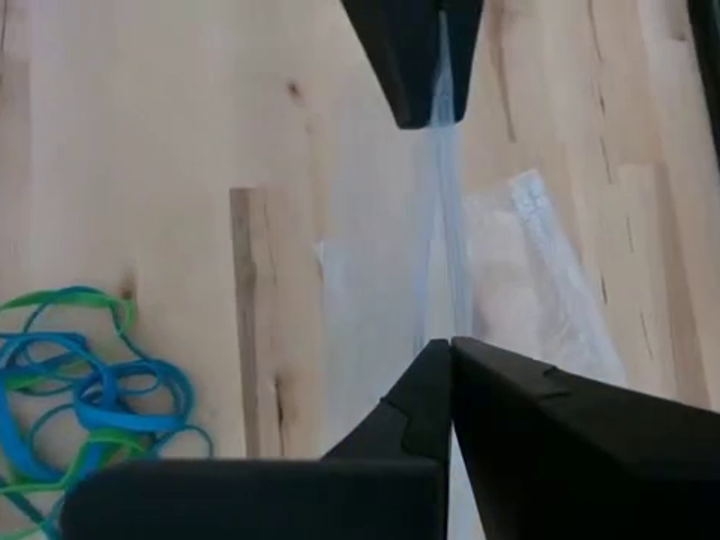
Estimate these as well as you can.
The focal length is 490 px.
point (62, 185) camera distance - 10in
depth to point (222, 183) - 10in
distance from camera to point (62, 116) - 10in
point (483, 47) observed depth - 13in
